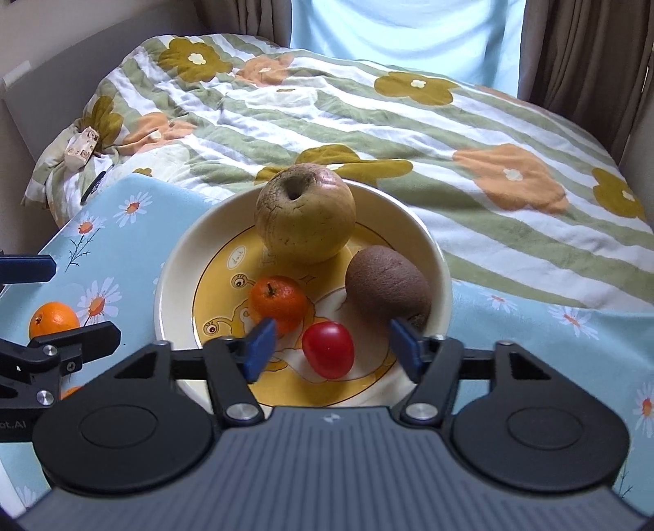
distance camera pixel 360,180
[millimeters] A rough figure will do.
547 mm
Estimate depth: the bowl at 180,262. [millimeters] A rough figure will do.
209 mm
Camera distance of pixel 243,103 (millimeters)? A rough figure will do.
838 mm
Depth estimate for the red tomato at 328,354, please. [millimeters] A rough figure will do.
166 mm
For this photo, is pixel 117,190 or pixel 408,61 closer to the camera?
pixel 117,190
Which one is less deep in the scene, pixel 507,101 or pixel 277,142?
pixel 277,142
